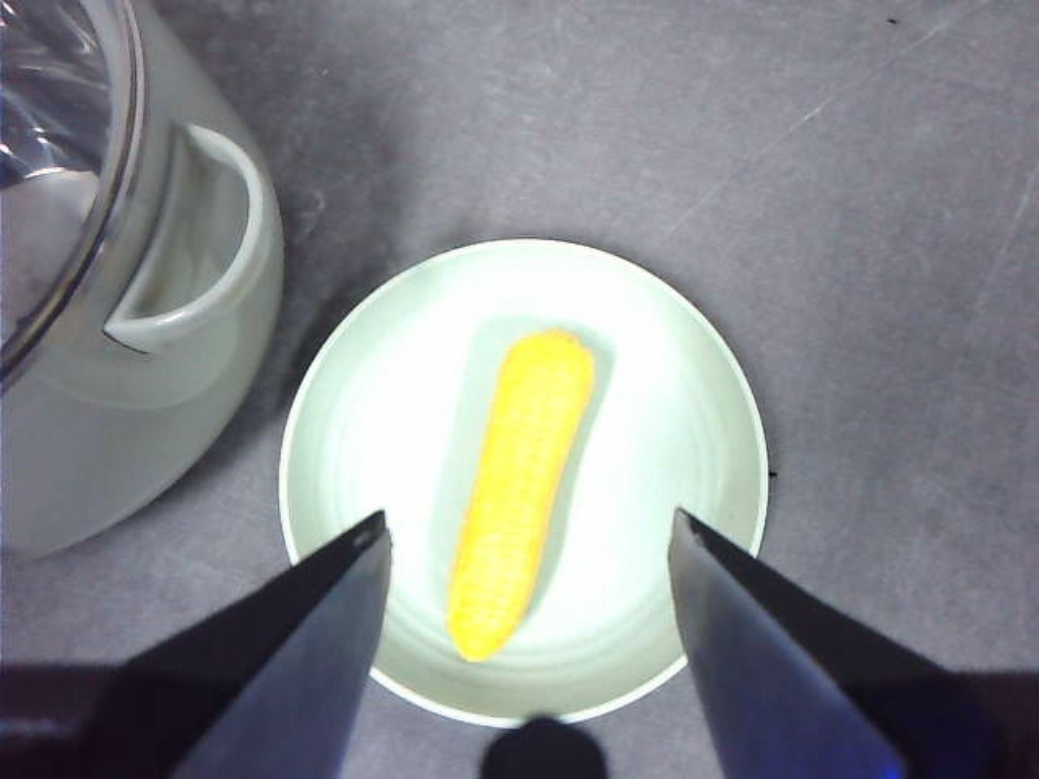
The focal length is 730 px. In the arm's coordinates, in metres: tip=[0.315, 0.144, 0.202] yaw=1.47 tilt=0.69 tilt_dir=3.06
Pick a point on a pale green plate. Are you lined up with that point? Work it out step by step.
Pale green plate: pixel (383, 434)
Going straight down, the gripper lands at: (534, 581)
Error right in the image ≈ -0.069 m
Error up in the image ≈ 0.065 m
Image right, in the arm's axes = (cos(yaw), sin(yaw)) = (cos(1.47), sin(1.47)) = (0.101, 0.995)
Image up, in the arm's axes = (-sin(yaw), cos(yaw)) = (-0.995, 0.101)
Move = error right * image right + error up * image up = -0.069 * (0.101, 0.995) + 0.065 * (-0.995, 0.101) = (-0.072, -0.062) m
Goal = tip + move = (0.315, 0.144) + (-0.072, -0.062) = (0.243, 0.082) m
Distance to move = sqrt((-0.072)^2 + (-0.062)^2) = 0.095 m
Lined up (within 0.02 m)? 0.095 >= 0.02, so no
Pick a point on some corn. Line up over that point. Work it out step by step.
Corn: pixel (546, 374)
Going straight down, the gripper lands at: (534, 581)
Error right in the image ≈ 0.004 m
Error up in the image ≈ 0.081 m
Image right, in the arm's axes = (cos(yaw), sin(yaw)) = (cos(1.47), sin(1.47)) = (0.101, 0.995)
Image up, in the arm's axes = (-sin(yaw), cos(yaw)) = (-0.995, 0.101)
Move = error right * image right + error up * image up = 0.004 * (0.101, 0.995) + 0.081 * (-0.995, 0.101) = (-0.080, 0.012) m
Goal = tip + move = (0.315, 0.144) + (-0.080, 0.012) = (0.235, 0.156) m
Distance to move = sqrt((-0.080)^2 + 0.012^2) = 0.081 m
Lined up before moving (within 0.02 m)? 0.081 >= 0.02, so no
